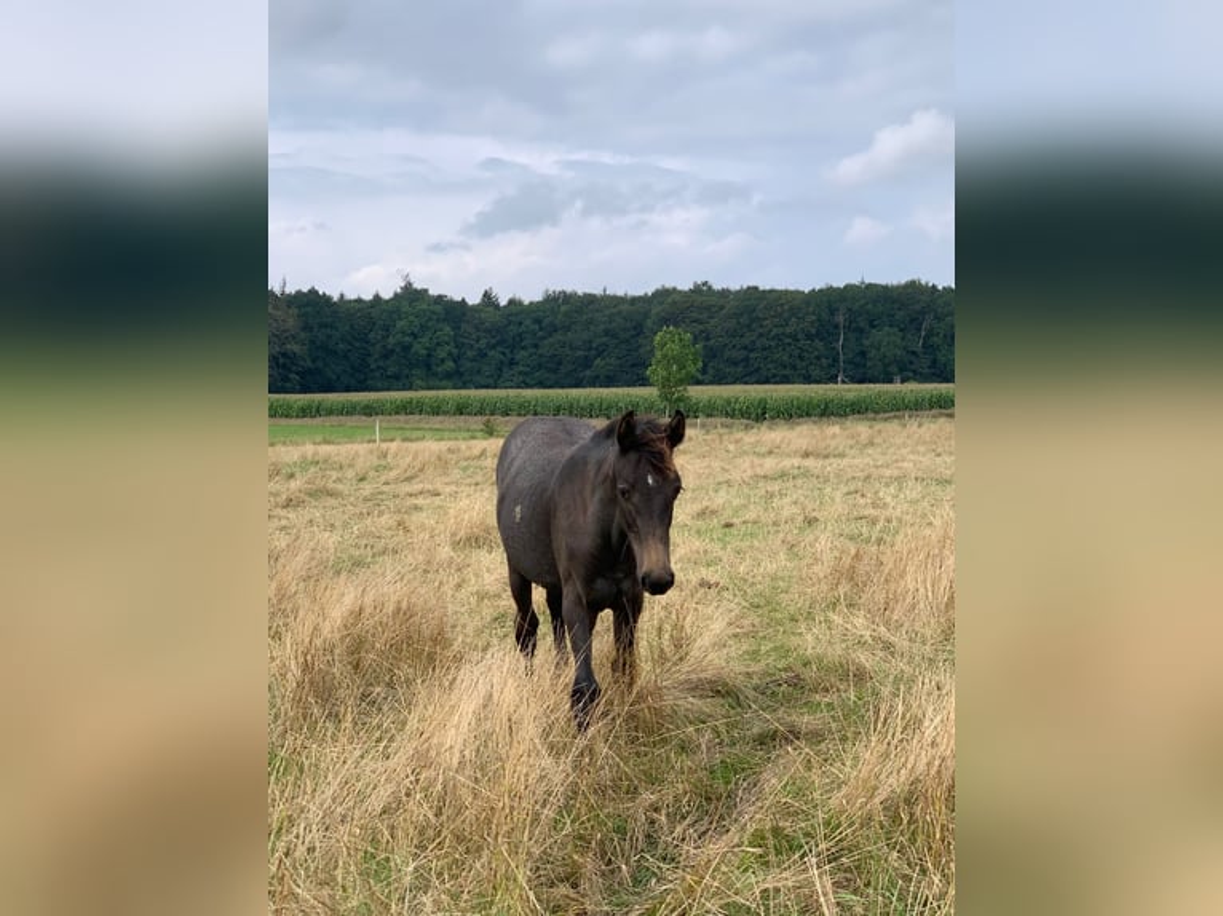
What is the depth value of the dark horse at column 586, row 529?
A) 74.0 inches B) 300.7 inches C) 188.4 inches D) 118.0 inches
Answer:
C
